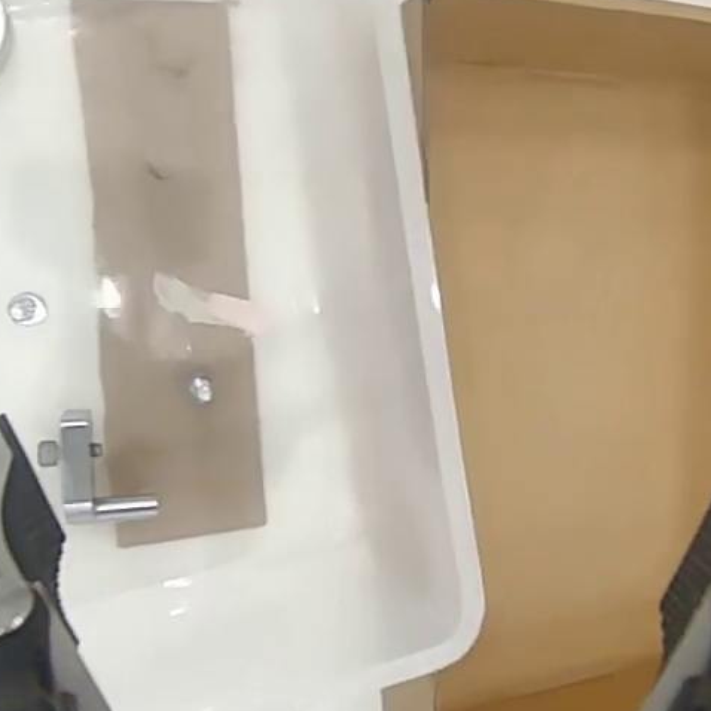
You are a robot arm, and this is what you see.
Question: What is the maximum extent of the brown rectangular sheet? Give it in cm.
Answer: ~21.4 cm

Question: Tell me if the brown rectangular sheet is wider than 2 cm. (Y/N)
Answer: Y

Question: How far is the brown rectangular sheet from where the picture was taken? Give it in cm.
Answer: ~28.1 cm

